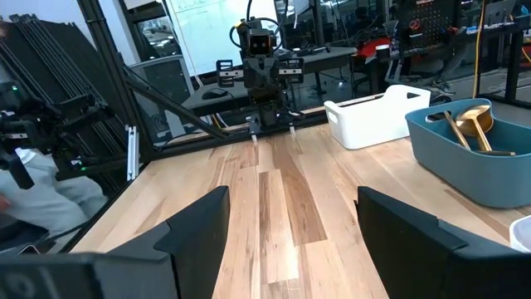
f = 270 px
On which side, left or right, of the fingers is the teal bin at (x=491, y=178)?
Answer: Hmm, right.
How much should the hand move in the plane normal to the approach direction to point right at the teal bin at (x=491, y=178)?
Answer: Shift 23.8 centimetres right and 8.1 centimetres down.
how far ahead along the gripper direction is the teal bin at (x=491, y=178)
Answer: Roughly 17.4 centimetres ahead of the tips.
